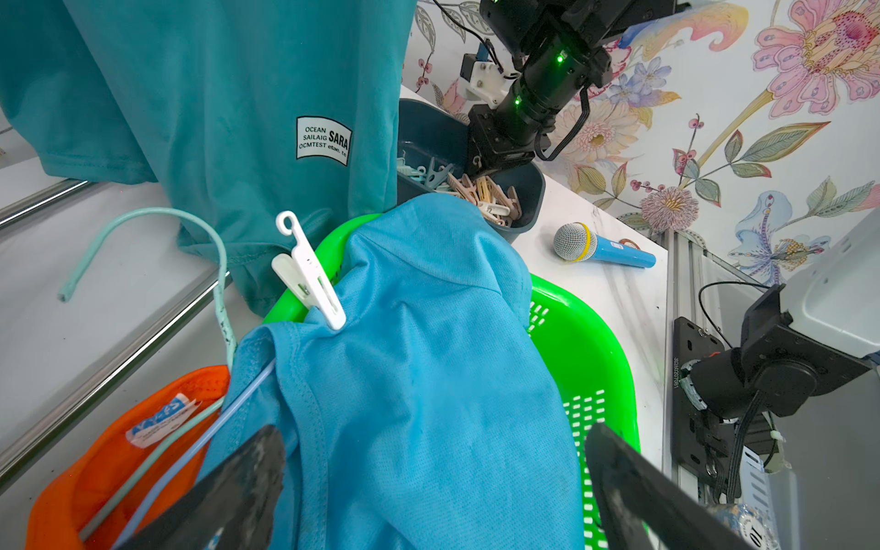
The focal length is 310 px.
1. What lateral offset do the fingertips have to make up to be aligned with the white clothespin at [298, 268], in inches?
left 3.3
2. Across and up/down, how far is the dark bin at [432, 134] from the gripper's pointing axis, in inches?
left 0.2, up 1.8
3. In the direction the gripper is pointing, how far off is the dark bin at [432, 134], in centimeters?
43.8
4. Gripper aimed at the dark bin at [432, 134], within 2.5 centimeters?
No
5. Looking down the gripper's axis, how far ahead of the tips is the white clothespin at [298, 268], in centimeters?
10.4
